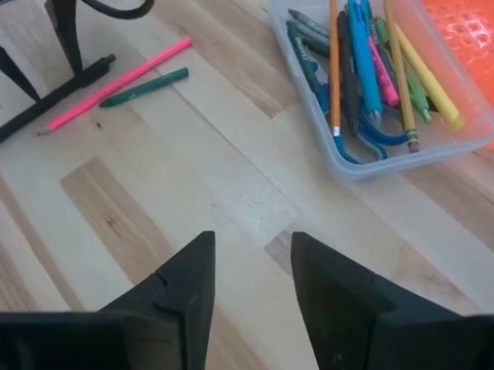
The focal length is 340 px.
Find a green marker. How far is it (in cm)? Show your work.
Position in the image: (170, 78)
Opposite edges: (100, 106), (188, 71)
Size in the image = sqrt((188 - 100)**2 + (106 - 71)**2) = 95 px
True size ~ 8.8 cm
Distance from the camera = focal length * true size / size in the image = 340 * 8.8 / 95 = 31.5 cm
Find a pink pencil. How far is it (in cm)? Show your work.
Position in the image: (124, 81)
Opposite edges: (49, 128), (191, 39)
Size in the image = sqrt((191 - 49)**2 + (128 - 39)**2) = 168 px
True size ~ 16.1 cm
Distance from the camera = focal length * true size / size in the image = 340 * 16.1 / 168 = 32.6 cm
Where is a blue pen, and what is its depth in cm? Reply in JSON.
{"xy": [368, 80], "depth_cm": 28.5}
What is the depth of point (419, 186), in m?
0.28
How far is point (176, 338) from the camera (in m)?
0.05
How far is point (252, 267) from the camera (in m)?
0.25
